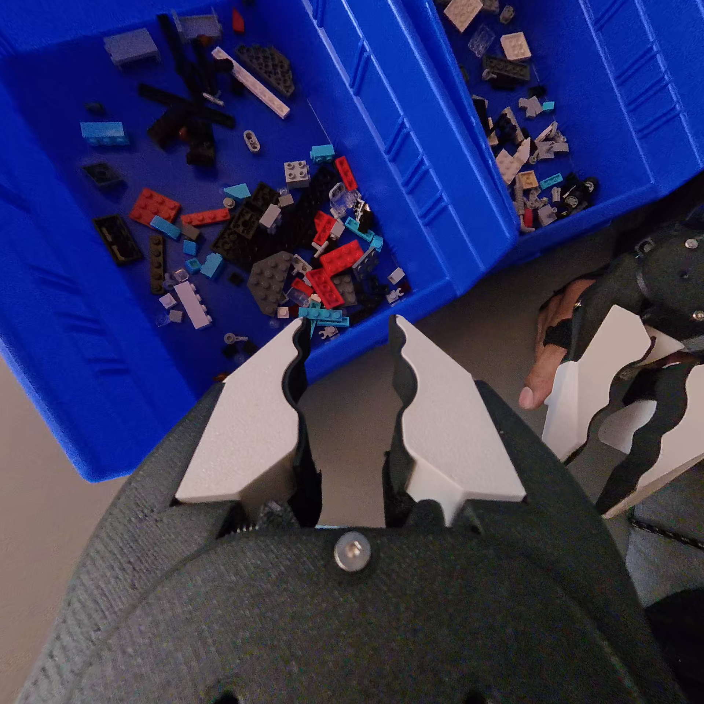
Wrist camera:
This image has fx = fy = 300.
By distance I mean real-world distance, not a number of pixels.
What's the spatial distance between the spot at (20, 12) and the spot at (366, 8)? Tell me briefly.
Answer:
About 21.2cm apart.
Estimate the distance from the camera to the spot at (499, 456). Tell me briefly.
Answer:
Somewhere near 7.0cm.
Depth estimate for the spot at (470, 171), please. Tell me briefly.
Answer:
Estimated at 15.1cm.
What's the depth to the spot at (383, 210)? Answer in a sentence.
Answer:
The spot at (383, 210) sits about 22.2cm away.
